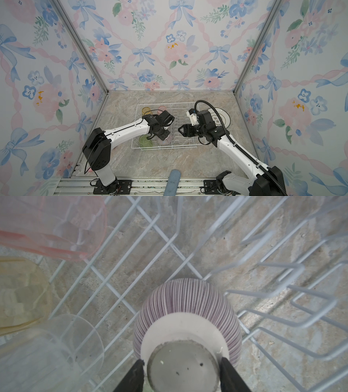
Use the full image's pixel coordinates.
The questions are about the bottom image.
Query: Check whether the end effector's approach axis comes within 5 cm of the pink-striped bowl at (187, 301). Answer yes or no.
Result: Yes
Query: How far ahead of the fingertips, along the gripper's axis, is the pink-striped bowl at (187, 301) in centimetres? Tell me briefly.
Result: Around 3.2 cm forward.
